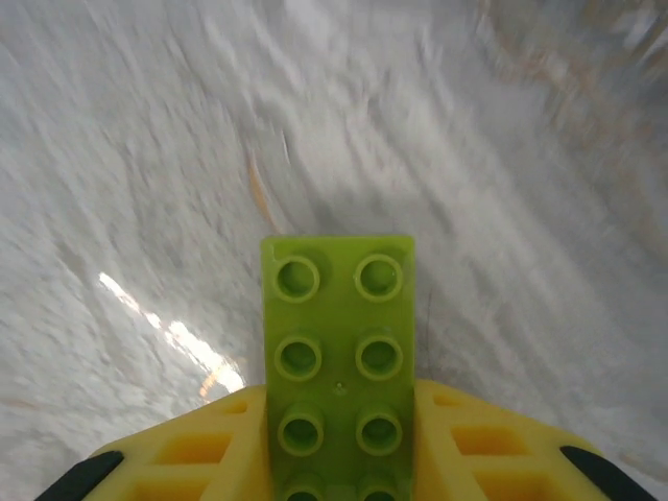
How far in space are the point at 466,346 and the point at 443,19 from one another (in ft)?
0.292

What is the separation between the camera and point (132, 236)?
0.114m

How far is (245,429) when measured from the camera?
0.230 feet

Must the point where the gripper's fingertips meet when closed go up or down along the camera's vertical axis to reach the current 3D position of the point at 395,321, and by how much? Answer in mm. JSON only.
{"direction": "up", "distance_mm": 21}

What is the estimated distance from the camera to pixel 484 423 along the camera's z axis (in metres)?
0.071

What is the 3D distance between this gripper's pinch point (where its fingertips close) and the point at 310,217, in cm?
4.9

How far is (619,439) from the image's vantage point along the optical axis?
0.114m

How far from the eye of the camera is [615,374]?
0.371 feet

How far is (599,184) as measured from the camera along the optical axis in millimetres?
110

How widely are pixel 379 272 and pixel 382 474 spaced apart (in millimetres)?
42

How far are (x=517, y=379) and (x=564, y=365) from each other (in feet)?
0.045

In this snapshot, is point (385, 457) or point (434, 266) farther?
point (434, 266)

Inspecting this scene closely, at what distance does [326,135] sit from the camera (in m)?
0.111

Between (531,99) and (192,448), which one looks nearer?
(192,448)

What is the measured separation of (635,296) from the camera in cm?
11.2

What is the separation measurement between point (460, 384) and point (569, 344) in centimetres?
3.2

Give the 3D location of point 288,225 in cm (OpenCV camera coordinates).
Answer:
(-1.3, -0.7, 11.3)

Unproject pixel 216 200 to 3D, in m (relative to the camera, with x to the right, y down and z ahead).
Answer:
(-0.033, -0.014, 0.113)

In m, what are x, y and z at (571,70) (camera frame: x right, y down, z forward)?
(0.063, -0.048, 0.108)

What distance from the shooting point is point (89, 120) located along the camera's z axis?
0.367 feet

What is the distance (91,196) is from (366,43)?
3.43 inches

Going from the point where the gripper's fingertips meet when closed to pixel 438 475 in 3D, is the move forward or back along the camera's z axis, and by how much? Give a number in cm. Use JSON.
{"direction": "back", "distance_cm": 3.6}

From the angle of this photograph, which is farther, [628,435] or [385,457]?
[628,435]

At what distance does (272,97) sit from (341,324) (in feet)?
0.215

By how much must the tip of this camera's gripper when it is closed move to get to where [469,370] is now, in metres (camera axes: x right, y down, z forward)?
(0.036, -0.002, 0.021)
